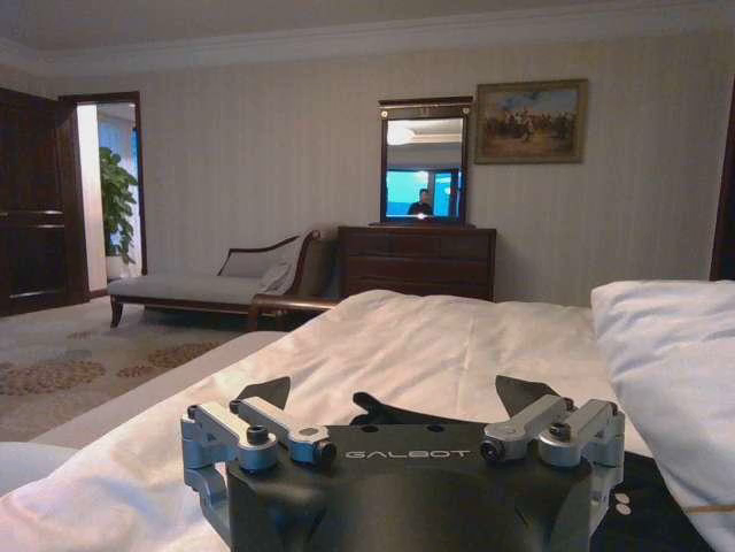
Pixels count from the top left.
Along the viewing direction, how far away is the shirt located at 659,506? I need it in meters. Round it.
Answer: 0.5 m.
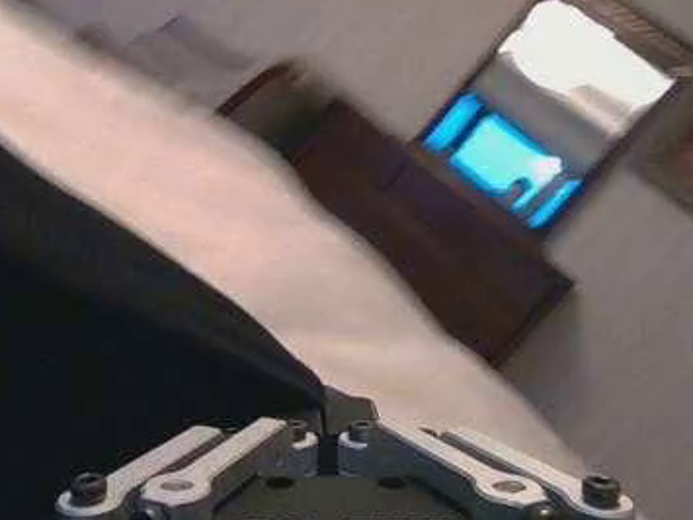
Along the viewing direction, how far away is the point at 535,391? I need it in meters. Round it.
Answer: 3.2 m.
